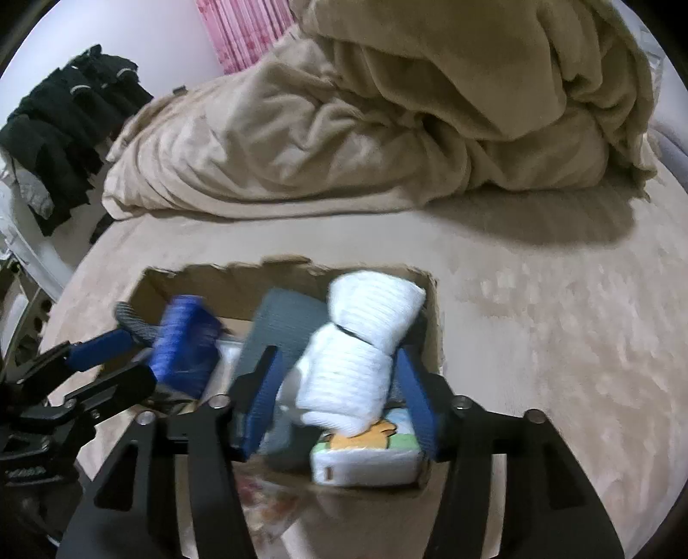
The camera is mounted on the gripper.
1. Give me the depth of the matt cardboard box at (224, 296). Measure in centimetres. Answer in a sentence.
From the lens, the matt cardboard box at (224, 296) is about 21.0 cm away.
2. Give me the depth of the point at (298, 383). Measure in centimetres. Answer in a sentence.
From the lens, the point at (298, 383) is about 12.5 cm away.
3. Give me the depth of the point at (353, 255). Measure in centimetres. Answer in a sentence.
From the lens, the point at (353, 255) is about 26.3 cm away.
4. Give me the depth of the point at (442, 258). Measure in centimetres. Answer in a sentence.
From the lens, the point at (442, 258) is about 23.4 cm away.
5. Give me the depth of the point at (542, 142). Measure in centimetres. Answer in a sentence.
From the lens, the point at (542, 142) is about 21.1 cm away.
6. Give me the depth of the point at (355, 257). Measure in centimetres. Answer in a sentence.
From the lens, the point at (355, 257) is about 26.0 cm away.
